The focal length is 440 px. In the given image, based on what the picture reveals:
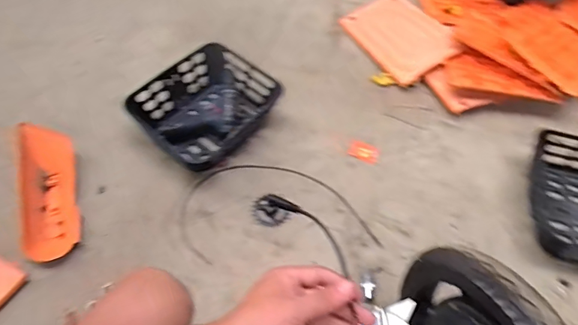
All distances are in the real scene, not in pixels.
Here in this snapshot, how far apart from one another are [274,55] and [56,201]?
0.695 m

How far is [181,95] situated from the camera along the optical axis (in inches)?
45.68

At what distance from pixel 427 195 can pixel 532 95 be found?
1.461ft

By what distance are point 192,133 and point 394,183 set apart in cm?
52.0

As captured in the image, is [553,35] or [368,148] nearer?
[368,148]

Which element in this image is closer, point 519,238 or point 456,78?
point 519,238

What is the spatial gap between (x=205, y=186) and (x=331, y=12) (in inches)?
28.97

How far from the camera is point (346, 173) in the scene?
3.575 ft

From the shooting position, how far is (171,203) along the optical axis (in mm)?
1012

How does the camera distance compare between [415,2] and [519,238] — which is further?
[415,2]

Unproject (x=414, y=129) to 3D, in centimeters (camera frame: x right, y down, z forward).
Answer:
(34.2, -8.9, 119.5)

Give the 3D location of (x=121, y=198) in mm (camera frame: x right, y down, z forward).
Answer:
(-385, 82, 1015)

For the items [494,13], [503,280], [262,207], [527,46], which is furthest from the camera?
[494,13]

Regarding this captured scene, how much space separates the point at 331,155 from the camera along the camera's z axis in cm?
111.7

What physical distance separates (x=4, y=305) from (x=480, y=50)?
137.2 cm

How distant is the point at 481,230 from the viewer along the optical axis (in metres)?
1.046

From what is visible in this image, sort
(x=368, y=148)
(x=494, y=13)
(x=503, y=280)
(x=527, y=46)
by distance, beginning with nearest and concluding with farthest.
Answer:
(x=503, y=280)
(x=368, y=148)
(x=527, y=46)
(x=494, y=13)

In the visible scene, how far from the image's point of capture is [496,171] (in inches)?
44.72

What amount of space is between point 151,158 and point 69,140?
0.673ft

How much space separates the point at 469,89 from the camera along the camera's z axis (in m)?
1.218

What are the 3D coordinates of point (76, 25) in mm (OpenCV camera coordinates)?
(-676, -436, 1399)

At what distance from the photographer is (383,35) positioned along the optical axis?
1.375 meters

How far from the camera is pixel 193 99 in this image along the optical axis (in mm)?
1184
